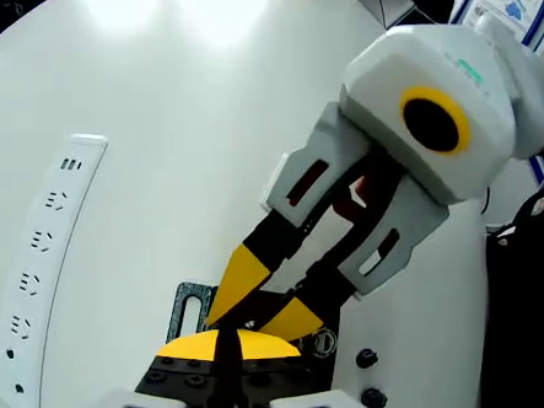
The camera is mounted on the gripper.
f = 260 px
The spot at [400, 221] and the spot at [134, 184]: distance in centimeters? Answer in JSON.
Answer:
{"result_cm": 21.4}
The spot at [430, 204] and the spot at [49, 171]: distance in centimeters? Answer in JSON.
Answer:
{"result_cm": 31.9}
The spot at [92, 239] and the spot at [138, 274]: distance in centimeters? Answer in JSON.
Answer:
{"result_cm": 5.3}
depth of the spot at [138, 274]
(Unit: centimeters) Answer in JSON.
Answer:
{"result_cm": 17.9}
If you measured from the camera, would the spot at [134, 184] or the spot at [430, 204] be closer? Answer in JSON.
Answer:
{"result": "spot at [430, 204]"}
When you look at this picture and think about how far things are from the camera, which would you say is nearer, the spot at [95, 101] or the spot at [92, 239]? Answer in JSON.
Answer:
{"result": "spot at [92, 239]"}
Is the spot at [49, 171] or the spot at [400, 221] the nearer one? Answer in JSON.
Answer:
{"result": "spot at [400, 221]"}
